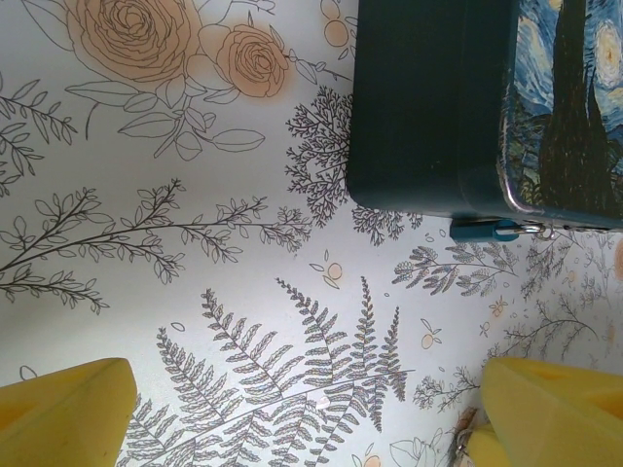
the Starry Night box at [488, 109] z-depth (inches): 4
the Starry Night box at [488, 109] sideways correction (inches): right 2
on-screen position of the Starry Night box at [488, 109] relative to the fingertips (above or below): above
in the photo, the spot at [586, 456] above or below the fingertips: below
